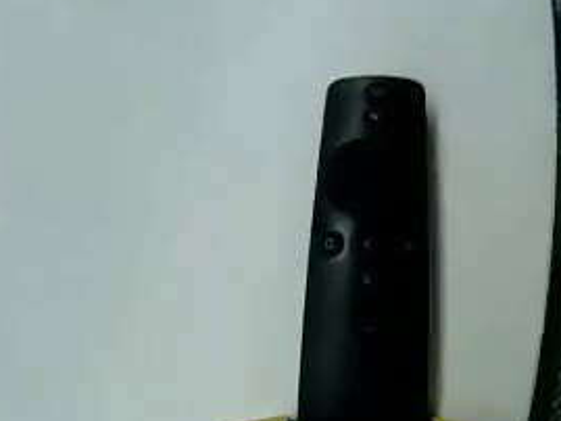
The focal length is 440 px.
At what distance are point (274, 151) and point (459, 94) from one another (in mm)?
78

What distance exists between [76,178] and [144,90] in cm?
5.3

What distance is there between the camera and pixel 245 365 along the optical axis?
5.49 inches

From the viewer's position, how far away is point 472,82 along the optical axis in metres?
0.16

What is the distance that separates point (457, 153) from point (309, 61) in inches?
3.04

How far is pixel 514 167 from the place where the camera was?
5.67 inches

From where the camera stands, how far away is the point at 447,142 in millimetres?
155

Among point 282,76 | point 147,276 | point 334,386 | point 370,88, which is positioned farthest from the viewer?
point 282,76

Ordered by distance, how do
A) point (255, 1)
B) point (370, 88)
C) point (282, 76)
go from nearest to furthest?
point (370, 88) → point (282, 76) → point (255, 1)

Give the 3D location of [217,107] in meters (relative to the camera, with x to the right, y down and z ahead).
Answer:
(-0.028, -0.044, 0.187)

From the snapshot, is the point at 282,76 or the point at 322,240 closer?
the point at 322,240

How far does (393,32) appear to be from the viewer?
0.18 m

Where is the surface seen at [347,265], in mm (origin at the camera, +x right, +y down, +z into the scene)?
(18, 15, 119)

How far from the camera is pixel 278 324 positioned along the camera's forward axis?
14.3 cm

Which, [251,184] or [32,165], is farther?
[32,165]

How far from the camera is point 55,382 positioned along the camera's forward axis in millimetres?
153

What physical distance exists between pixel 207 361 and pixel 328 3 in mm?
170

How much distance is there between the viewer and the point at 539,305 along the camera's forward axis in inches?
4.81

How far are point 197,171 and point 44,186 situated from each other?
0.282 ft

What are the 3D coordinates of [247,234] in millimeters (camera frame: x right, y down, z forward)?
(-12, 9, 159)

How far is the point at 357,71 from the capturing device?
0.18 metres

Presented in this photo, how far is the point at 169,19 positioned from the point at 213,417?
0.20m

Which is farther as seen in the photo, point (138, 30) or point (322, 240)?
point (138, 30)
